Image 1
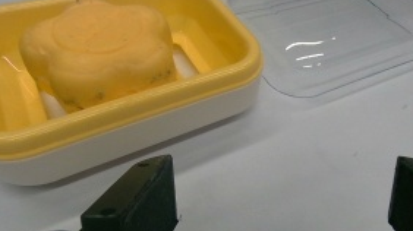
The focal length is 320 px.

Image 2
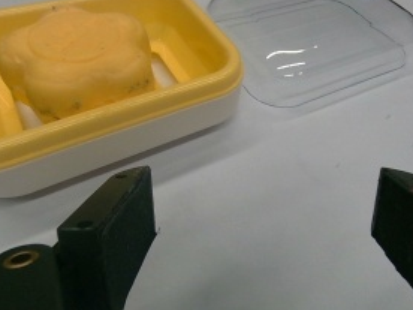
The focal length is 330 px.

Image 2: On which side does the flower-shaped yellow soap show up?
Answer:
left
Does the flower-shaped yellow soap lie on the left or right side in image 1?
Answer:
left
